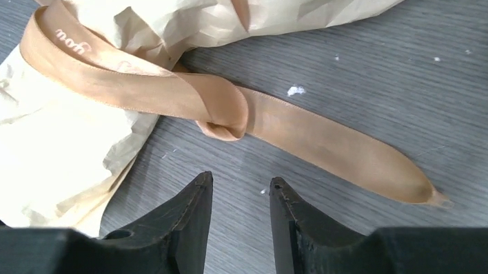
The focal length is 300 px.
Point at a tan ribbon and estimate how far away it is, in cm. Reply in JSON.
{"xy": [232, 110], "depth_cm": 16.7}
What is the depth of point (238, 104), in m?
0.169
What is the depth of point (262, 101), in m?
0.176
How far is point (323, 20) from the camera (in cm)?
12.6
